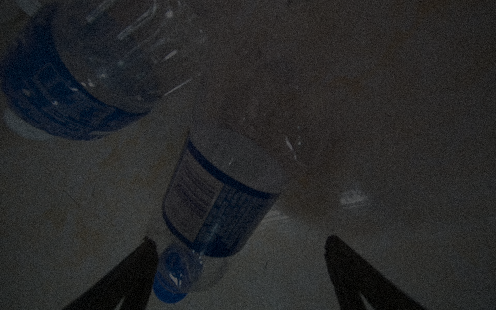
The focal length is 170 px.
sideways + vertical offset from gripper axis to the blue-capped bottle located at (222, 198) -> Left 0.7 centimeters and up 3.6 centimeters.
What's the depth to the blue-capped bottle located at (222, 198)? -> Approx. 7.4 centimeters.
